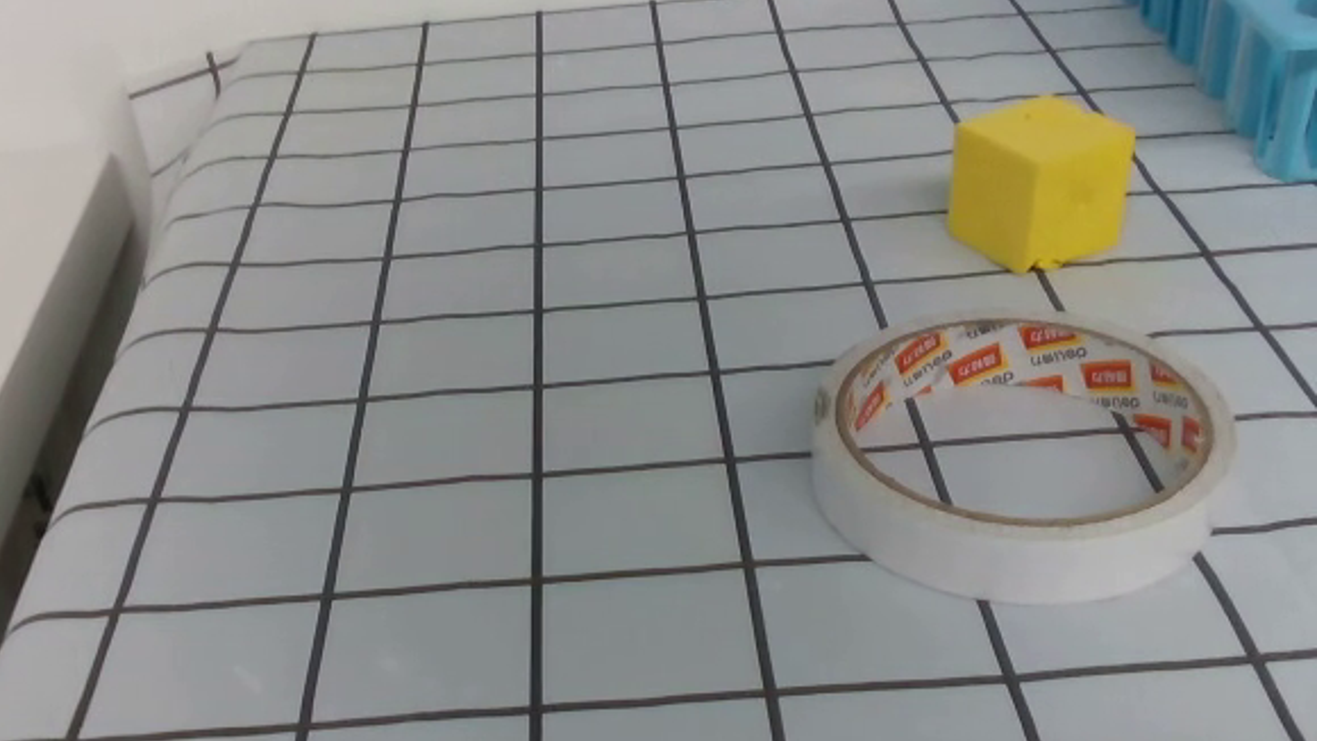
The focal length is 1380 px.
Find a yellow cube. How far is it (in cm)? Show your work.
Position in the image: (1041, 167)
Edge pixels: (951, 177), (1125, 193)
Size in pixels = sqrt((1125 - 951)**2 + (193 - 177)**2) = 175 px
Actual size ~ 5.2 cm
Depth = focal length * actual size / size in pixels = 1380 * 5.2 / 175 = 41.0 cm
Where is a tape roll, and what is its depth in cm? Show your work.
Position in the image: (970, 553)
Edge pixels: (814, 442), (1227, 471)
Size in pixels = sqrt((1227 - 814)**2 + (471 - 442)**2) = 414 px
Actual size ~ 9.4 cm
Depth = focal length * actual size / size in pixels = 1380 * 9.4 / 414 = 31.3 cm
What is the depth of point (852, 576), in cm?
32.8
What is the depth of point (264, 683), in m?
0.315
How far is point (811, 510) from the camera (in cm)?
34.9
